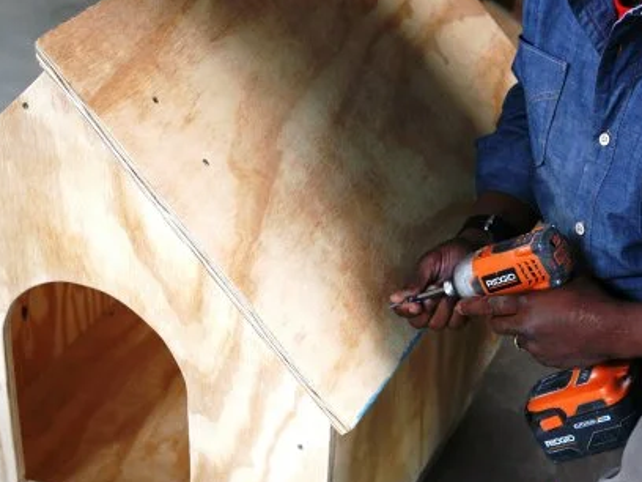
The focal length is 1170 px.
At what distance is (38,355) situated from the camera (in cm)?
276

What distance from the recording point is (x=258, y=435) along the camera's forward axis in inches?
77.3

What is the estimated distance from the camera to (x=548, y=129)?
2.04 meters

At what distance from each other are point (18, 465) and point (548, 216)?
3.68 ft

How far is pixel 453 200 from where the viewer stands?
2.28 metres

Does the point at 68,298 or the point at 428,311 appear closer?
the point at 428,311

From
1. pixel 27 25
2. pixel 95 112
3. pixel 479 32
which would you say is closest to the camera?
pixel 95 112

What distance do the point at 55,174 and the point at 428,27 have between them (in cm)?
95

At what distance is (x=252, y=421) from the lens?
1.95 meters

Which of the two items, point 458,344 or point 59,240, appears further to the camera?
point 458,344

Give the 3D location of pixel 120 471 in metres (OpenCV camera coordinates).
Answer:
(-0.43, 0.50, 2.49)

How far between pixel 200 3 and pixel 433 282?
2.03ft

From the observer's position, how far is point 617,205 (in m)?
1.88

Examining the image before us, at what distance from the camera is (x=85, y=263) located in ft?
6.39

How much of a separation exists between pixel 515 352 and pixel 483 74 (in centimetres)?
98

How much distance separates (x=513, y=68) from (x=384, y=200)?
34 cm

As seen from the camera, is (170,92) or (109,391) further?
(109,391)

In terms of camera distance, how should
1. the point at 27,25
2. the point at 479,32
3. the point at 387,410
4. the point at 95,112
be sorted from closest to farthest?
the point at 95,112 < the point at 387,410 < the point at 479,32 < the point at 27,25

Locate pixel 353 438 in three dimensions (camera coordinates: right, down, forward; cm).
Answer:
(6, 34, 203)

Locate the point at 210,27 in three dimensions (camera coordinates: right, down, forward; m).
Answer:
(-0.19, -0.36, 1.98)

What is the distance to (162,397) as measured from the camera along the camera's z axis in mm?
2770

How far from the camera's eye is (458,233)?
215cm

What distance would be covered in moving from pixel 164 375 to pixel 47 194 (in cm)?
102
